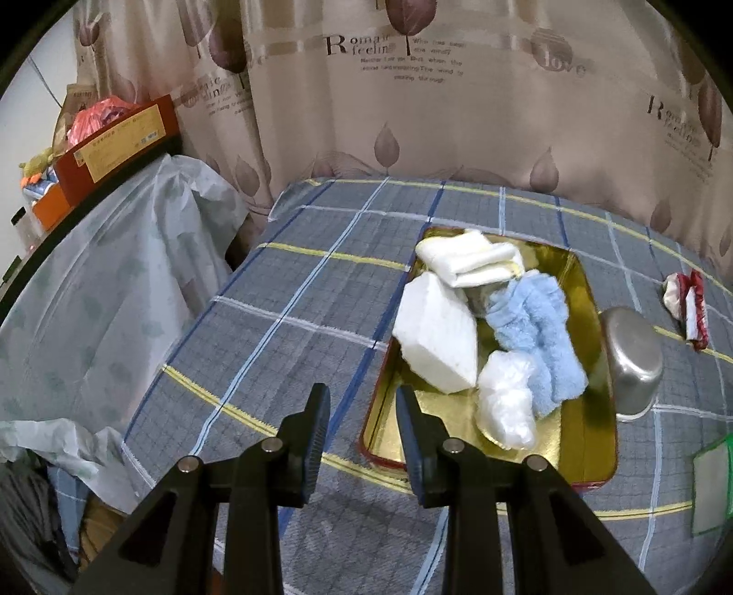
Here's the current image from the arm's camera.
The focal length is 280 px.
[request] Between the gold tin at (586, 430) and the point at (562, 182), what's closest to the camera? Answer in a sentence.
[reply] Pretty sure it's the gold tin at (586, 430).
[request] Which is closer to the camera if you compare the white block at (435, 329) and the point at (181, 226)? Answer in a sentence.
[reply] The nearer one is the white block at (435, 329).
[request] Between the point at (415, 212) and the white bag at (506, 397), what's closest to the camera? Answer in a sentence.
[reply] It looks like the white bag at (506, 397) is nearer.
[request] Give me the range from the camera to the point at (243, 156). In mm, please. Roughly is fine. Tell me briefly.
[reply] About 430mm.
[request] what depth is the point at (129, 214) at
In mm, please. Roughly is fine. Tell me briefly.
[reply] About 456mm.
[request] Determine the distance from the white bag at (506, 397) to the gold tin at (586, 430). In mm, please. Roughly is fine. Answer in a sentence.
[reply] My estimate is 88mm.
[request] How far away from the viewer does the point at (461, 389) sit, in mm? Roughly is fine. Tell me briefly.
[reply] Approximately 199mm.
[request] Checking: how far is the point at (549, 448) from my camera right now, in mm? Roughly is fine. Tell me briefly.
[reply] Depth: 164mm.
